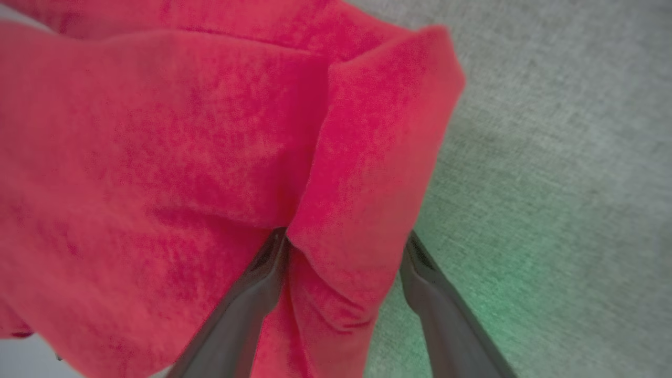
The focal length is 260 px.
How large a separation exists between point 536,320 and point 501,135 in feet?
0.200

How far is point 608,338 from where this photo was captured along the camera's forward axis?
8.0 cm

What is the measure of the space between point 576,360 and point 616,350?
0.041 ft

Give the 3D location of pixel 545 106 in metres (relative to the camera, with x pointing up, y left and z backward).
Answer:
(0.023, -0.059, -0.071)

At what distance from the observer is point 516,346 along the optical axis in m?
0.086

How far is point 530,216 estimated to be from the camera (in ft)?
0.253

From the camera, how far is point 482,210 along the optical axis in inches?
3.13

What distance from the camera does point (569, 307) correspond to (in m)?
0.080

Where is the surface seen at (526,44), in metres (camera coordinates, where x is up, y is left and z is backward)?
(0.040, -0.052, -0.070)

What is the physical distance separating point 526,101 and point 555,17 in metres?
0.023

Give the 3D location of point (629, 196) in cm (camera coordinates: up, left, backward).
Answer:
(-0.2, -8.4, -7.1)

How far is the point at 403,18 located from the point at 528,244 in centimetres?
7.8

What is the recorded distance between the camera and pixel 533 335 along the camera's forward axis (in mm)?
84

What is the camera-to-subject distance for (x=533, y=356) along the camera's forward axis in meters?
0.086

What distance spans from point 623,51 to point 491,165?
0.045m

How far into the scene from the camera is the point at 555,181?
74mm

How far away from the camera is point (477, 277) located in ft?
0.275

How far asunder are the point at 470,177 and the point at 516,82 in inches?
1.14
